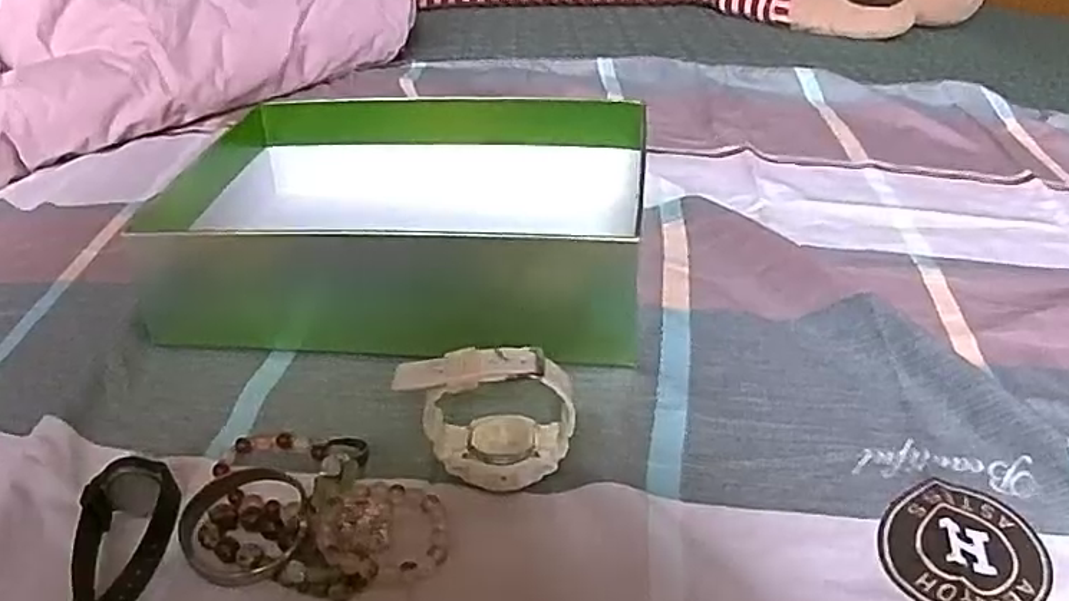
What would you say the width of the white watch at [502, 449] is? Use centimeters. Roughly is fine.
~6 centimeters.
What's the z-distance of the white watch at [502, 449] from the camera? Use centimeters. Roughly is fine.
~37 centimeters.
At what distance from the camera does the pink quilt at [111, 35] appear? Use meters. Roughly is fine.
~0.68 meters.
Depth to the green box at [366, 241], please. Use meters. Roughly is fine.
~0.41 meters.
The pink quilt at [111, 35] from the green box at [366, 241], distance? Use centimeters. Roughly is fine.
~50 centimeters.
